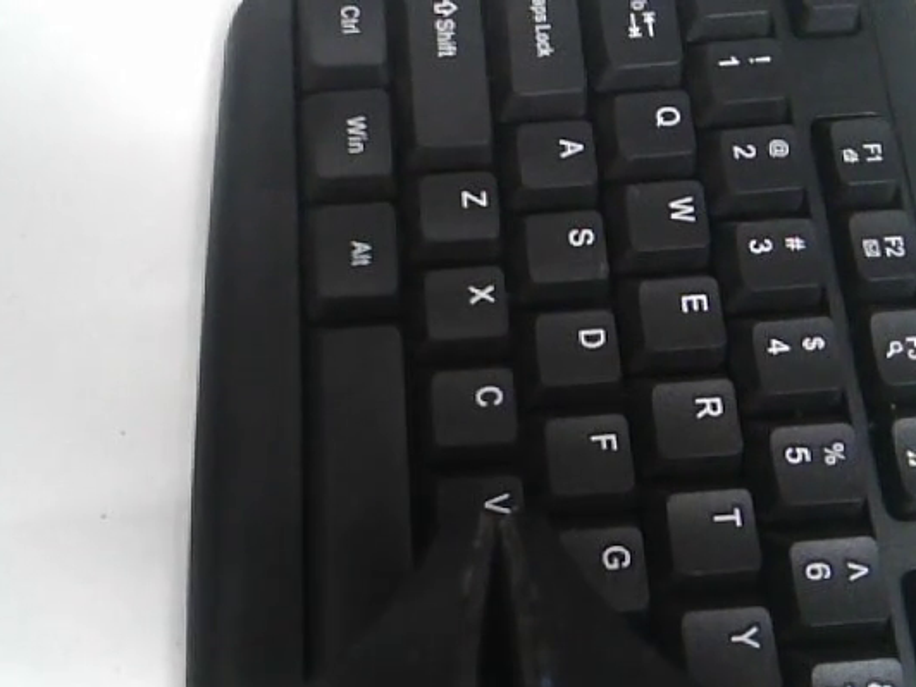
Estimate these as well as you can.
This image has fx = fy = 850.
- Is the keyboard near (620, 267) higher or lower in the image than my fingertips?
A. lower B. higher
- B
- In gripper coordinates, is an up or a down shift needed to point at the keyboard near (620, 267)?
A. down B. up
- B
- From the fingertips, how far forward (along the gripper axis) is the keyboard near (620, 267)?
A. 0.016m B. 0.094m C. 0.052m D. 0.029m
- C
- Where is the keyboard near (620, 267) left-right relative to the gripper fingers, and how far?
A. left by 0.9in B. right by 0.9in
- B
